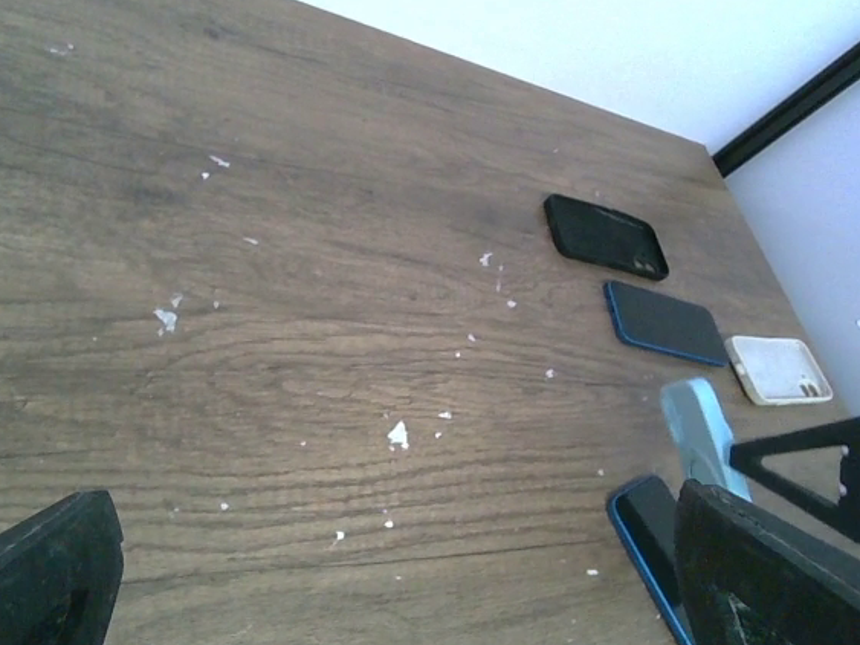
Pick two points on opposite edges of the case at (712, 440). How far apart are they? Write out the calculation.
Real size ≈ 3.4 cm
Edges: (680, 451), (732, 434)
Size in pixels = √((732 − 680)² + (451 − 434)²) = 55 px
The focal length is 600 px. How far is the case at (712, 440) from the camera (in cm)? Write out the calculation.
Distance from the camera = focal length × real size ÷ size in pixels = 600 × 3.4 ÷ 55 = 37.1 cm
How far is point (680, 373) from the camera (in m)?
0.58
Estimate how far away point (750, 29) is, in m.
0.71
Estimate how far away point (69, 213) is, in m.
0.36
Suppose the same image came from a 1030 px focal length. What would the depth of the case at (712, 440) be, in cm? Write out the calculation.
Distance from the camera = focal length × real size ÷ size in pixels = 1030 × 3.4 ÷ 55 = 63.7 cm
